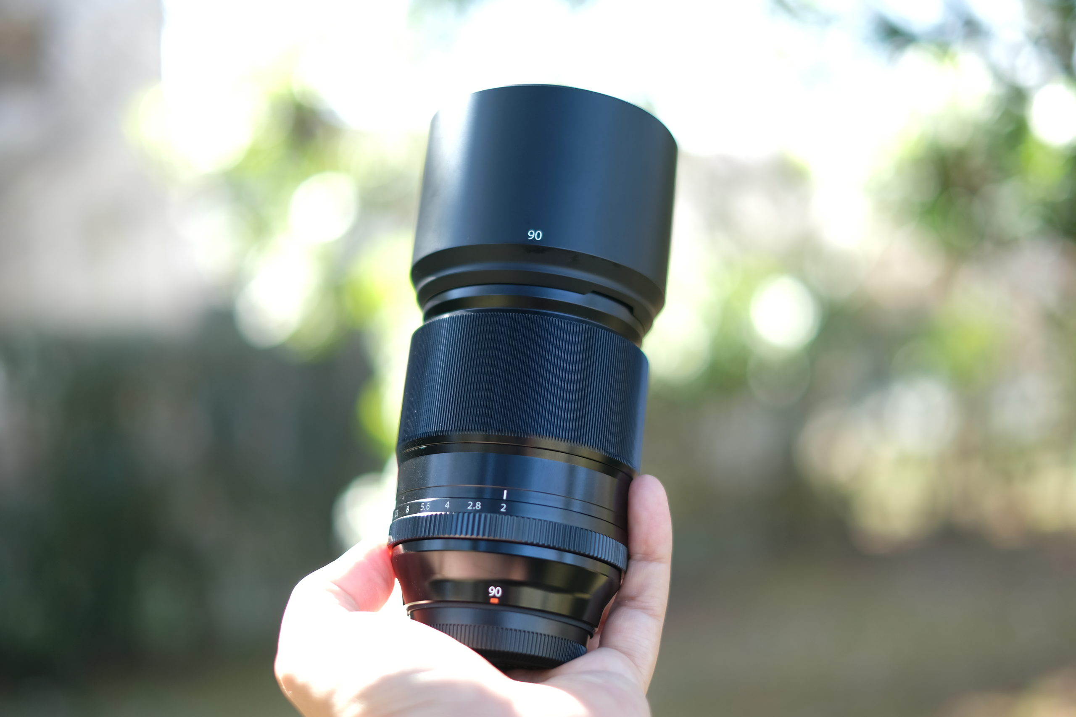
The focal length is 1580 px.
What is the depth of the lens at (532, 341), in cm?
49.4
